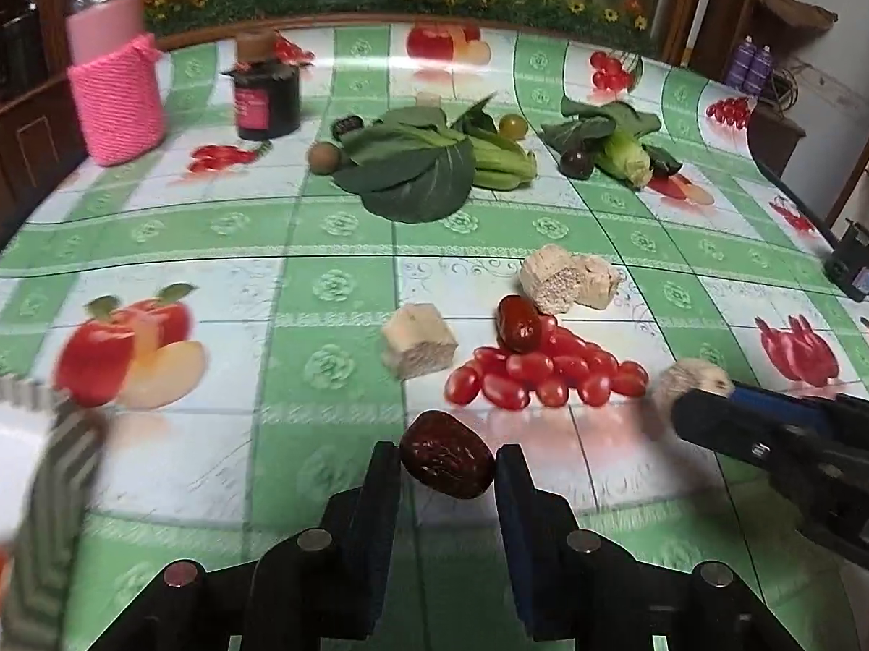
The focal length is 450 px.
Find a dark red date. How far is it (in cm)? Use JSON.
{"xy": [444, 456], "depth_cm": 11.5}
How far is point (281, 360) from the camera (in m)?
0.179
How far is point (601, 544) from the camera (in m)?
0.076
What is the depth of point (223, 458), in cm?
14.7
